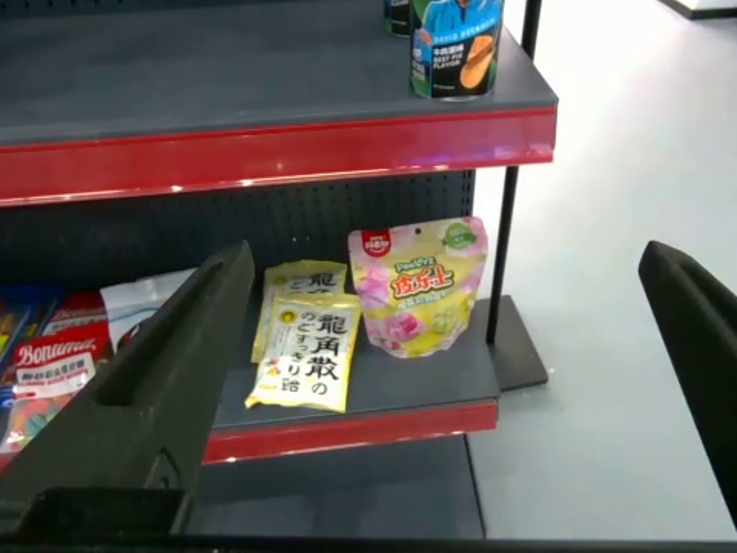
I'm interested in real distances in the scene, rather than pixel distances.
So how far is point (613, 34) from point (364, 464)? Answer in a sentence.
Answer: My estimate is 262cm.
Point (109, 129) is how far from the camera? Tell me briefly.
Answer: Looks like 37cm.
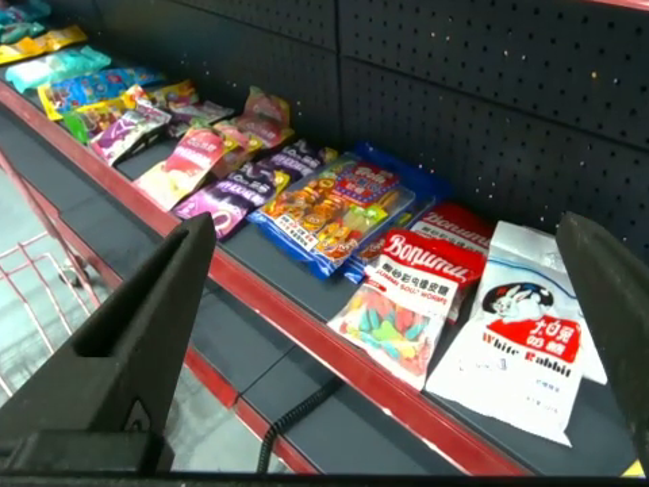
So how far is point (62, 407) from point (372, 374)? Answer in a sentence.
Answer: My estimate is 44cm.
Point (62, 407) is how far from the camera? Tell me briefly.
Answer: Looks like 7cm.
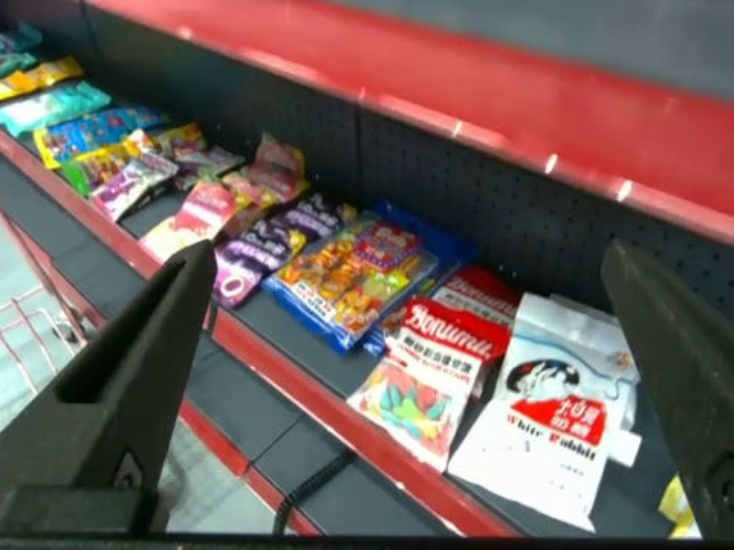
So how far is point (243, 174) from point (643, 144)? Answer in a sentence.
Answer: My estimate is 77cm.
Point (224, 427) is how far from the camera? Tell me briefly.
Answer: Looks like 100cm.
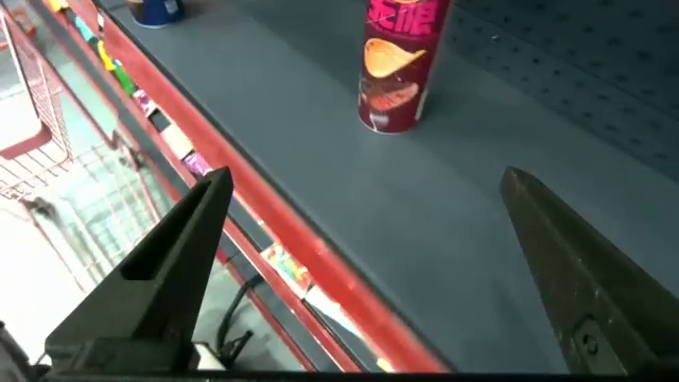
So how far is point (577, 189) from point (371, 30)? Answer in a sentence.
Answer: My estimate is 24cm.
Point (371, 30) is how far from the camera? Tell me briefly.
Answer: Looks like 28cm.
